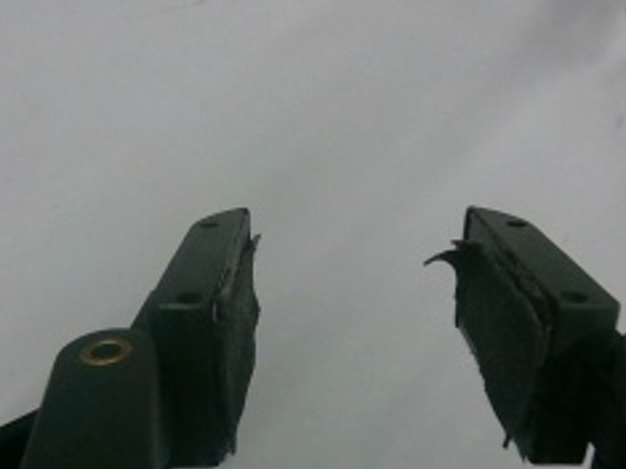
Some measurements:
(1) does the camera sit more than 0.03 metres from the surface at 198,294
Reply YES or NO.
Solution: YES
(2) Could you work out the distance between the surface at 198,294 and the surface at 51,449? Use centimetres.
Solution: 2.8 centimetres
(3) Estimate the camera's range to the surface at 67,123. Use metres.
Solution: 0.210 metres
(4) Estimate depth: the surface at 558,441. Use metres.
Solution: 0.080 metres
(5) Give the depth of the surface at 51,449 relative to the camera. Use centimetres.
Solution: 5.8 centimetres
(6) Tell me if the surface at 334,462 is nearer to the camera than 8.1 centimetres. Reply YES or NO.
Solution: NO
